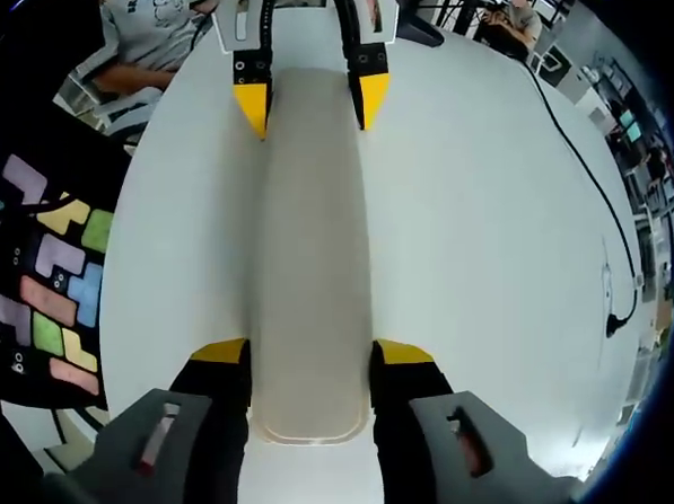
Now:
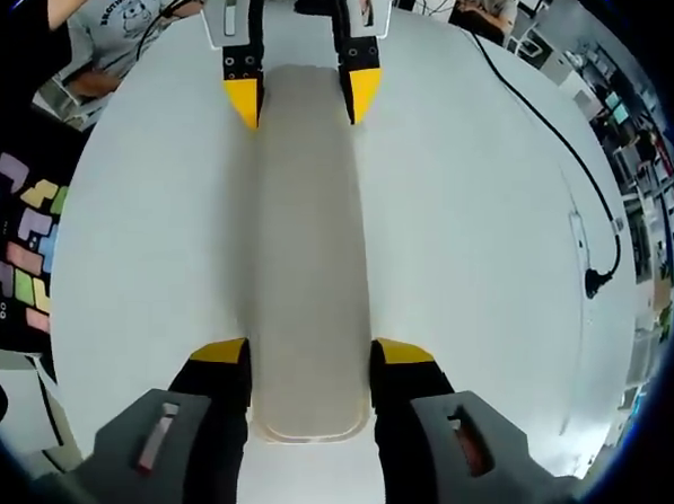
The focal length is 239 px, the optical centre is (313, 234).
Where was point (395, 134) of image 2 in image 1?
[508, 208]
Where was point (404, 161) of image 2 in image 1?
[516, 239]
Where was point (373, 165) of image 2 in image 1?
[498, 244]
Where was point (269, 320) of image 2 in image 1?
moved
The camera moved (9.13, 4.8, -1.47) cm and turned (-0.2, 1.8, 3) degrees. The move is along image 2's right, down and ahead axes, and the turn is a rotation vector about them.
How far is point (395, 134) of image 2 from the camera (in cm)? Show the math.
In image 1: (508, 208)
Lens distortion: too large to triangulate
Depth: about 16.7 cm
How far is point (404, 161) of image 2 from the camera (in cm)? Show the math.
In image 1: (516, 239)
Lens distortion: too large to triangulate
Depth: about 15.9 cm
